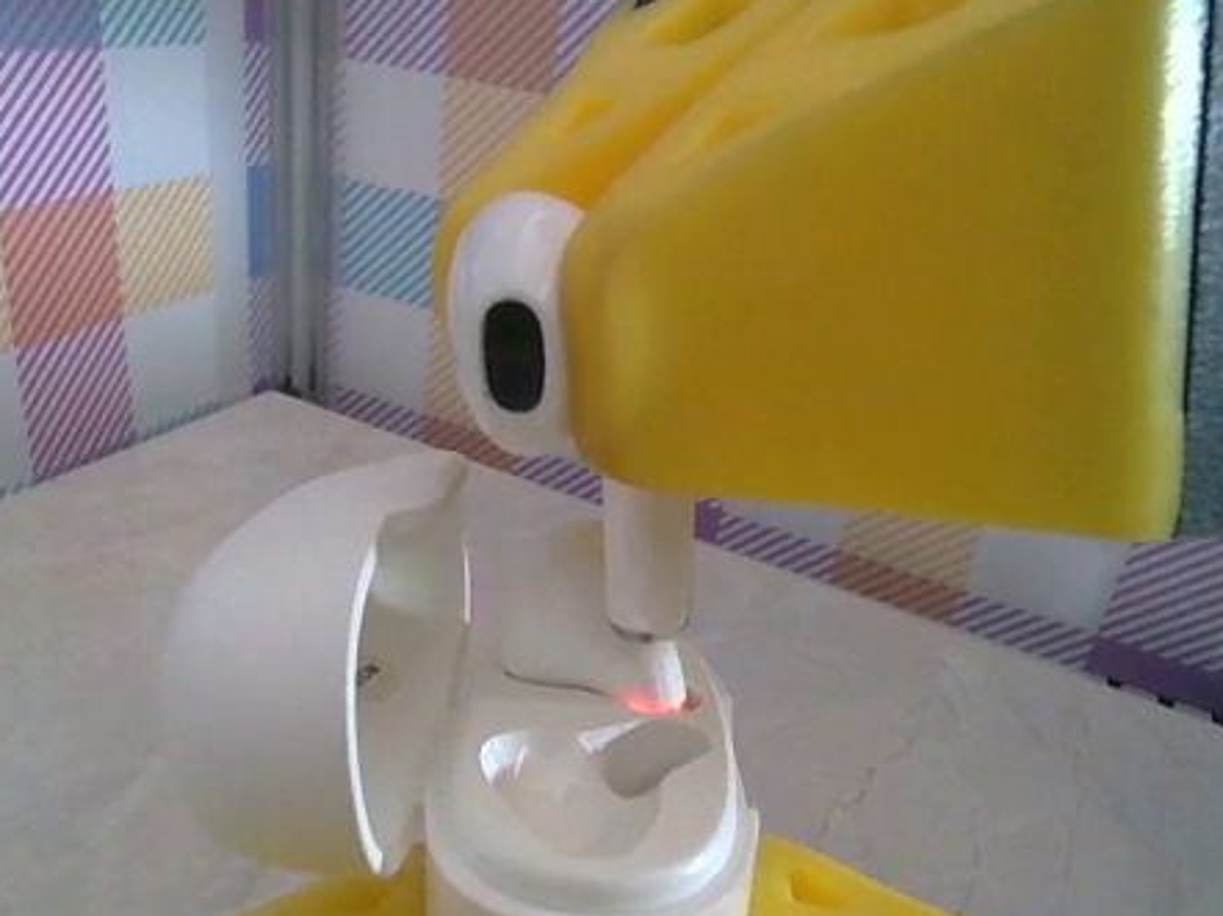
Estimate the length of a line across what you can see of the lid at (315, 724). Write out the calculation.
Physical size ~ 2.7 cm
Opposite edges: (315, 482), (315, 870)
Size in pixels = 870 - 482 = 388 px
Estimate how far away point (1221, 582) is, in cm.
66.0
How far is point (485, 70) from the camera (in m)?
0.77
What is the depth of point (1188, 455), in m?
0.06
